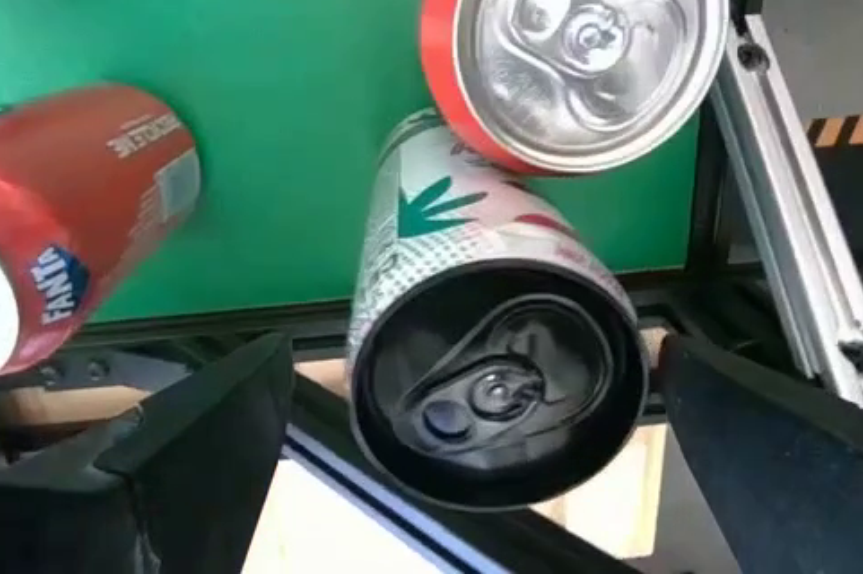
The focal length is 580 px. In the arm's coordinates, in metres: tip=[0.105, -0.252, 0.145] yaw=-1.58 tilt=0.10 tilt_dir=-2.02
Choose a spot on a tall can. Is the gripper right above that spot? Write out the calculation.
Tall can: at (499, 365)
Where the gripper would land: (476, 345)
Error right in the picture ≈ 0.005 m
Error up in the picture ≈ -0.004 m
Picture right, in the arm's axes = (cos(yaw), sin(yaw)) = (cos(-1.58), sin(-1.58)) = (-0.009, -1.000)
Picture up, in the arm's axes = (-sin(yaw), cos(yaw)) = (1.000, -0.009)
Move = error right * picture right + error up * picture up = 0.005 * (-0.009, -1.000) + (-0.004) * (1.000, -0.009) = (-0.004, -0.005) m
Target = tip + move = (0.105, -0.252) + (-0.004, -0.005) = (0.101, -0.257) m
Distance to move = sqrt((-0.004)^2 + (-0.005)^2) = 0.006 m
Lined up (within 0.02 m)? 0.006 < 0.02, so yes
